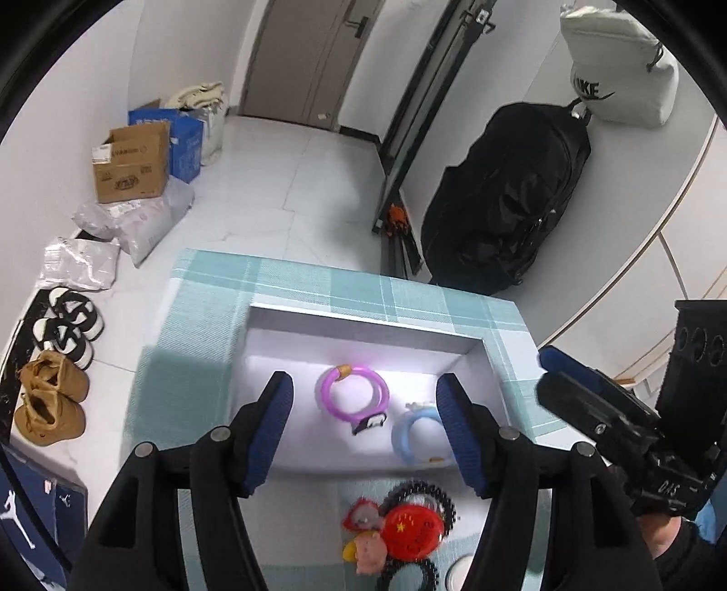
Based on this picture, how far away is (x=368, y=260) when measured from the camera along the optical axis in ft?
3.354

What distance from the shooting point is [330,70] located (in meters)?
1.558

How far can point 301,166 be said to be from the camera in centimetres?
137.2

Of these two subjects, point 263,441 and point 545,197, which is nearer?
point 263,441

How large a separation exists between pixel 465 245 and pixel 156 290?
807 mm

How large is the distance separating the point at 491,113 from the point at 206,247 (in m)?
1.030

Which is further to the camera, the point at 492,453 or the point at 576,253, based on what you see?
the point at 576,253

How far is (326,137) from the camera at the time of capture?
184.3 centimetres

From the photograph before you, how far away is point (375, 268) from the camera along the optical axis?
1.003 metres

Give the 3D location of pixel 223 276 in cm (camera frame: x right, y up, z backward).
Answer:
(-13.3, 3.2, -24.3)

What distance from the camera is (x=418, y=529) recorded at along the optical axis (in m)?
0.138

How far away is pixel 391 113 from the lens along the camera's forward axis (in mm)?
1882

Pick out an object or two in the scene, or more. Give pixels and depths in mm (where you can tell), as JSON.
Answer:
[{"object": "grey box", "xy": [364, 337], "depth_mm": 198}, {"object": "purple bracelet", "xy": [355, 393]}]

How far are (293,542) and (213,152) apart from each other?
157.1 cm

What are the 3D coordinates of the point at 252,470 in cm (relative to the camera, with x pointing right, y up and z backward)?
(-3.0, -4.4, -6.4)

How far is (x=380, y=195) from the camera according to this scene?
4.549 ft

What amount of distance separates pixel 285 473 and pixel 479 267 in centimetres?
48.5

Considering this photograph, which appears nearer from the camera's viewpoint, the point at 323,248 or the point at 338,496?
the point at 338,496
